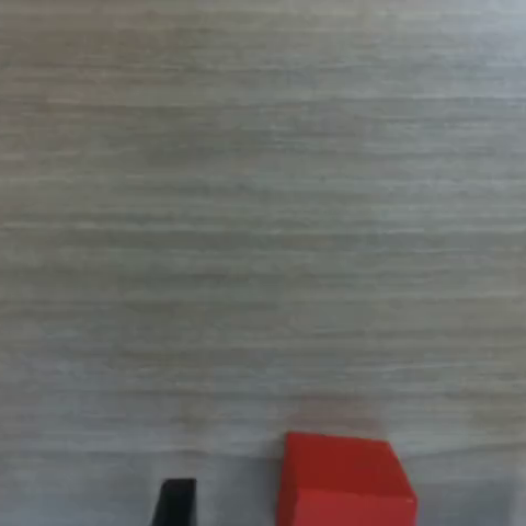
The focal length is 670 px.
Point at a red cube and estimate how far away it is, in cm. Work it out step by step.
Location: (340, 481)
Opposite edges: (282, 479), (407, 479)
Size in pixels = 407 - 282 = 125 px
Physical size ≈ 2.8 cm
Depth = focal length · physical size / size in pixels = 670 · 2.8 / 125 = 15.0 cm
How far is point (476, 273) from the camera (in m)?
0.156
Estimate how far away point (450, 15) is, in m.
0.144
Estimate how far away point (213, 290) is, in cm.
15.5
